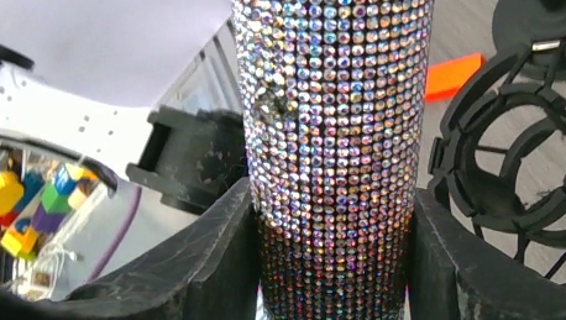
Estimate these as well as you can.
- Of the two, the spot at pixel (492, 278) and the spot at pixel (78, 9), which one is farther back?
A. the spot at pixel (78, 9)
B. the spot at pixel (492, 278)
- A. the spot at pixel (78, 9)
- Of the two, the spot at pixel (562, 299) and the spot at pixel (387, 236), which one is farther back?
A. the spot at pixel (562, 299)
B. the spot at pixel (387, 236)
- B. the spot at pixel (387, 236)
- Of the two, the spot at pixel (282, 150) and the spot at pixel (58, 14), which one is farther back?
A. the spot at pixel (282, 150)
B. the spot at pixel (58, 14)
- B. the spot at pixel (58, 14)
